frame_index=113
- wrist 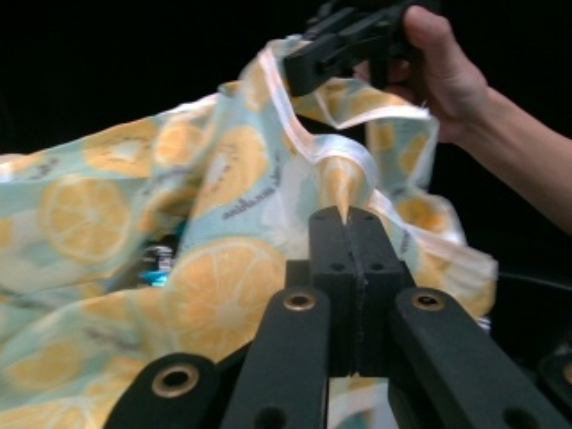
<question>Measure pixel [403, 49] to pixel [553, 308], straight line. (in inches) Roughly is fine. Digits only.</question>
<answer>12</answer>
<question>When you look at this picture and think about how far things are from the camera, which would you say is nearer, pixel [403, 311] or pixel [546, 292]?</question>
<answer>pixel [403, 311]</answer>
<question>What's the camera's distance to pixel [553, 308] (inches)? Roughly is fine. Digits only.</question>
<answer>15</answer>
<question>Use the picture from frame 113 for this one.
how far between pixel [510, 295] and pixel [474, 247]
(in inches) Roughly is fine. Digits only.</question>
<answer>2</answer>
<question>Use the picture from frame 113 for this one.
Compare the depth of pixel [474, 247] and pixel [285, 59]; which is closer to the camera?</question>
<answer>pixel [285, 59]</answer>
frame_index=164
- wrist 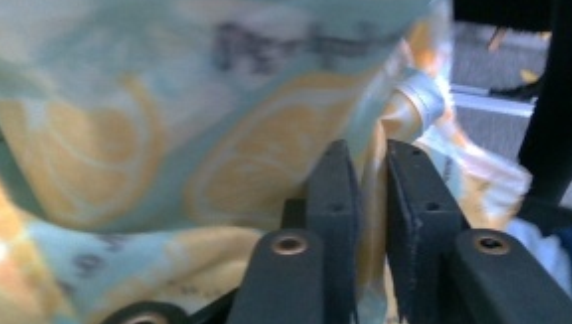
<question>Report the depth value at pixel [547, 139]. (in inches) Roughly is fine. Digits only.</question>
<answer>16</answer>
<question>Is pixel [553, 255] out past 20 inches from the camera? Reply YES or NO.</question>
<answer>NO</answer>
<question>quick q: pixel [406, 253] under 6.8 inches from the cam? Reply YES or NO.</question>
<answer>YES</answer>
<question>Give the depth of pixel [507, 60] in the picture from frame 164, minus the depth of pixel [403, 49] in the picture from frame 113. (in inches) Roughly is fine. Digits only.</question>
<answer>44</answer>
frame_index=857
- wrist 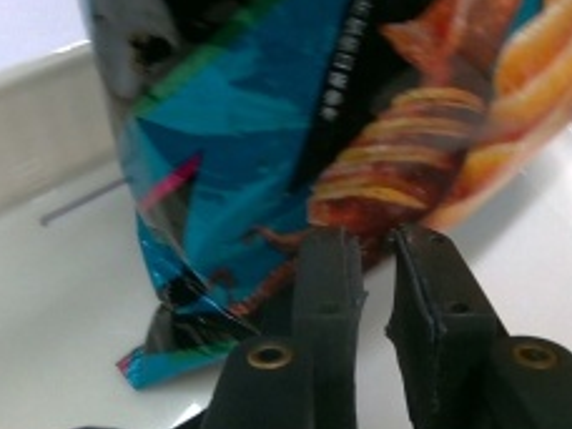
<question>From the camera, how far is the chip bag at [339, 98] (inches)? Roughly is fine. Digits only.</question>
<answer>3</answer>
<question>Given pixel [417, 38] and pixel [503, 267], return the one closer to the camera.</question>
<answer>pixel [417, 38]</answer>
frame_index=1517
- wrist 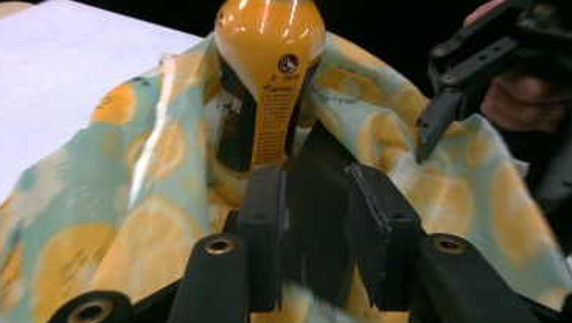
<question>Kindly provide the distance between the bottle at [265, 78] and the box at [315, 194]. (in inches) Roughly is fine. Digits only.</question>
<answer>3</answer>
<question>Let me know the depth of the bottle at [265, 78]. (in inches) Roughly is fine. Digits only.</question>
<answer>7</answer>
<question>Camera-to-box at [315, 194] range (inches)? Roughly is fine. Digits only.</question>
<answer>8</answer>
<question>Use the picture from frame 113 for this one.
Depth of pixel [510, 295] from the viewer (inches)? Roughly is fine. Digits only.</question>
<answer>15</answer>
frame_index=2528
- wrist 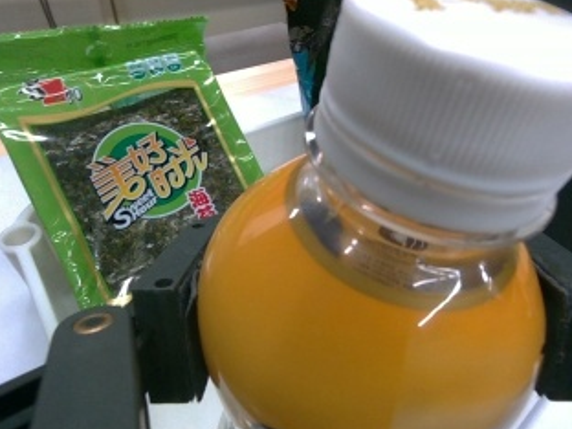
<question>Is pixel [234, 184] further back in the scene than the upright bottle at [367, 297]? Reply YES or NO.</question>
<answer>YES</answer>
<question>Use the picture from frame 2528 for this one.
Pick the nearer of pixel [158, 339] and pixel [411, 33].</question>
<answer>pixel [411, 33]</answer>
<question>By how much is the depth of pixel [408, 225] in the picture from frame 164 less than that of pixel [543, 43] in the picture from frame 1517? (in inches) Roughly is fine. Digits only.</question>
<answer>4</answer>
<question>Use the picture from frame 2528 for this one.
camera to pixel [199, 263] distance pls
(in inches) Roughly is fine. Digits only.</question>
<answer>3</answer>
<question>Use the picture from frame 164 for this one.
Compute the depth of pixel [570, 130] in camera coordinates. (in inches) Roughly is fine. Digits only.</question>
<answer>15</answer>
